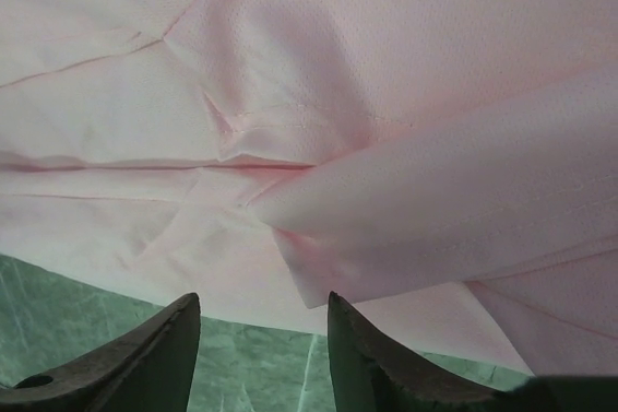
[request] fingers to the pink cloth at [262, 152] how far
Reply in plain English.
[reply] The pink cloth at [262, 152] is 6.4cm away.
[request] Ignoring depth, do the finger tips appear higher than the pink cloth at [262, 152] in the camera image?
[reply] No.
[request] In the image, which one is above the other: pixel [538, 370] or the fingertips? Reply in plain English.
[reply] The fingertips appear above pixel [538, 370] in the image.
